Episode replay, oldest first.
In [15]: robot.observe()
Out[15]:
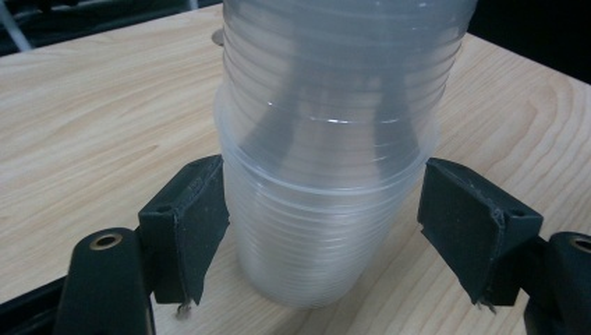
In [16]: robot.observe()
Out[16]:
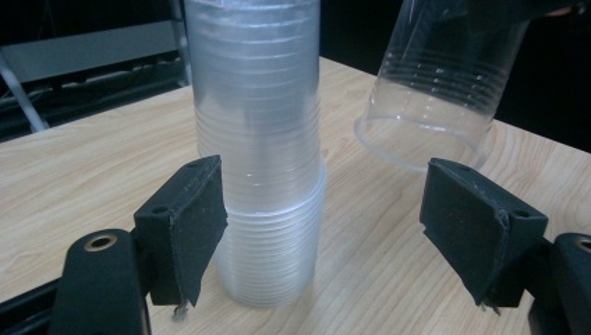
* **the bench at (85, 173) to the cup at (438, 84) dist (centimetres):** 31.7
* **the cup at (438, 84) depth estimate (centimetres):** 13.1
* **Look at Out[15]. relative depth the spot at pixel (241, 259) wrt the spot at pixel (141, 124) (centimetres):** -7.9
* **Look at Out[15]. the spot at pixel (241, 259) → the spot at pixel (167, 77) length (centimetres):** 19.8
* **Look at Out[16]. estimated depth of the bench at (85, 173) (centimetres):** 29.5
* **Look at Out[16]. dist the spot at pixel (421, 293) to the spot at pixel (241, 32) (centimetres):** 19.8
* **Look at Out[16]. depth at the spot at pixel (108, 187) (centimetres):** 28.0
